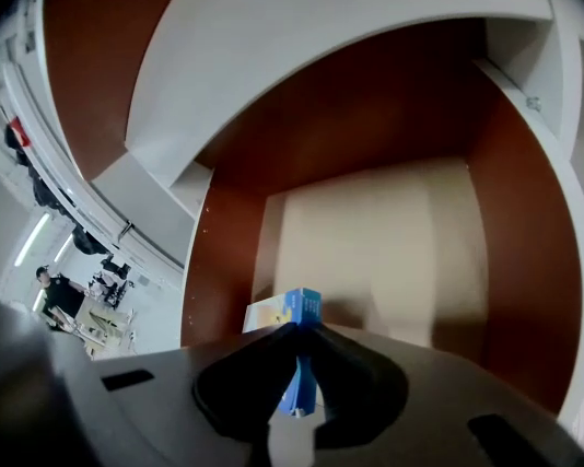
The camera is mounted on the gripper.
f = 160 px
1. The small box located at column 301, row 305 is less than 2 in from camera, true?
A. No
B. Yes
A
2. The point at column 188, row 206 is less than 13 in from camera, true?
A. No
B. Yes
B
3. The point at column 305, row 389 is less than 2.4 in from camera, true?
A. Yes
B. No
B
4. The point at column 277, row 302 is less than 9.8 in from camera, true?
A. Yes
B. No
A
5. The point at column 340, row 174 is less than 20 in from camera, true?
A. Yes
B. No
A
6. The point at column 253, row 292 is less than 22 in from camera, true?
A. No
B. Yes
B
